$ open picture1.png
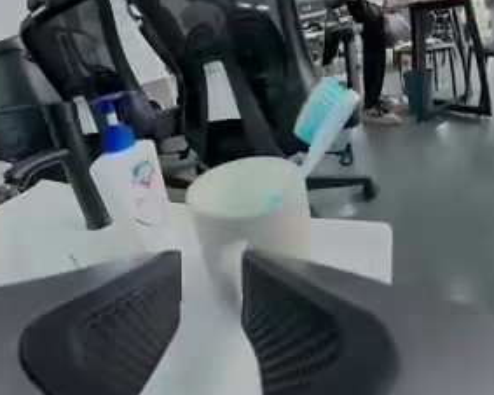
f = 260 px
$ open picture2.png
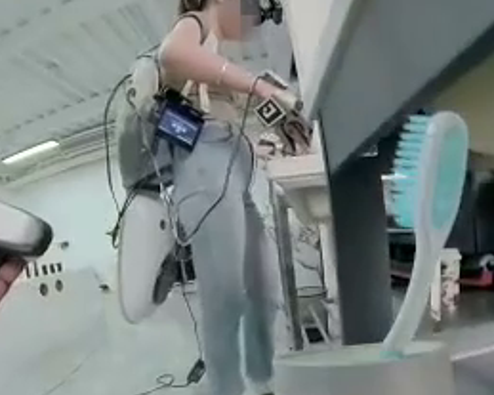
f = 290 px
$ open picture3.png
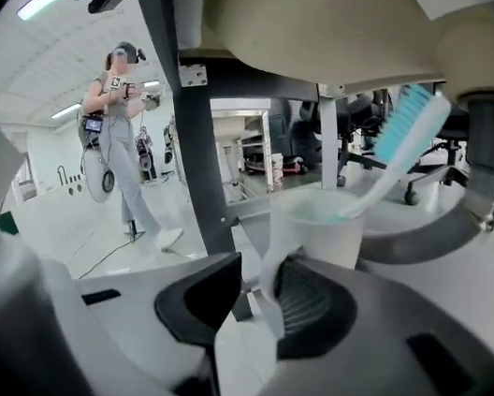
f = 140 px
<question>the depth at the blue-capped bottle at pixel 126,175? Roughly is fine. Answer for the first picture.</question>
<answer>The blue-capped bottle at pixel 126,175 sits 22 centimetres from the camera.</answer>
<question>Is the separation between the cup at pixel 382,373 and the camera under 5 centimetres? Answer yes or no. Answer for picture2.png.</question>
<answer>no</answer>
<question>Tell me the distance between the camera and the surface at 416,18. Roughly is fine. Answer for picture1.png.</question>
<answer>The depth at the surface at 416,18 is 134 centimetres.</answer>
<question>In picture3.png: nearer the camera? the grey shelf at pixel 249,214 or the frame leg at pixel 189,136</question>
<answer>Comparing the grey shelf at pixel 249,214 and the frame leg at pixel 189,136, the smaller distance from the camera belongs to the frame leg.</answer>
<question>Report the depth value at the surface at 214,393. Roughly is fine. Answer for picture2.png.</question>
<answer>From where the picture was taken, the surface at 214,393 is about 79 centimetres away.</answer>
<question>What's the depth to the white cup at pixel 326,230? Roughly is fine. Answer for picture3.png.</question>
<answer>Seen from the camera, the white cup at pixel 326,230 lies at a depth of 10 centimetres.</answer>
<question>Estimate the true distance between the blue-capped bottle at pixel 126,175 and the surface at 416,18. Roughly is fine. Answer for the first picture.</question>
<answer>The segment joining the blue-capped bottle at pixel 126,175 and the surface at 416,18 has a length of 201 centimetres.</answer>
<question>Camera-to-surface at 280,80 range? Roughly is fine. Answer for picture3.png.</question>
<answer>The surface at 280,80 has a depth from the camera of 24 centimetres.</answer>
